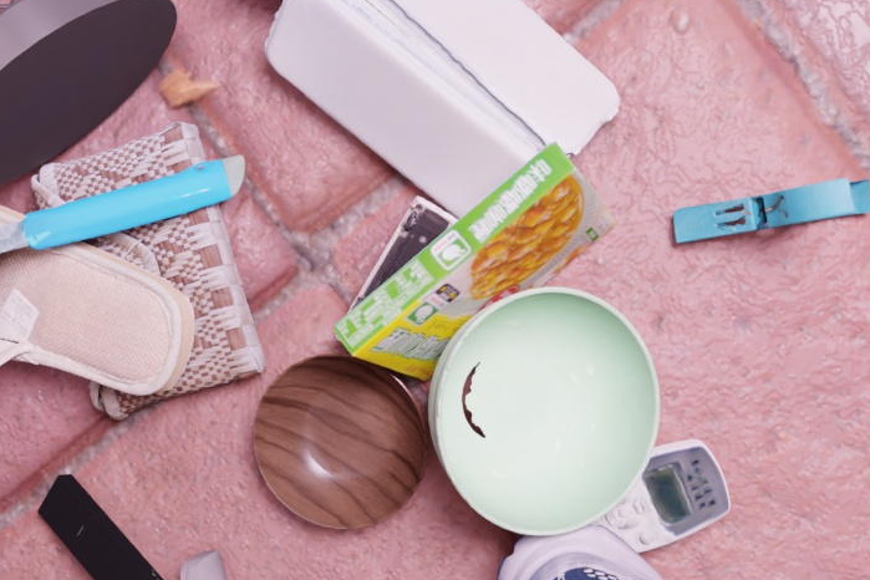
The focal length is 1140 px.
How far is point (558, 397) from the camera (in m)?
0.68
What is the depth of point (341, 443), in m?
0.76
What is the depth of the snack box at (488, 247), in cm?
70.5
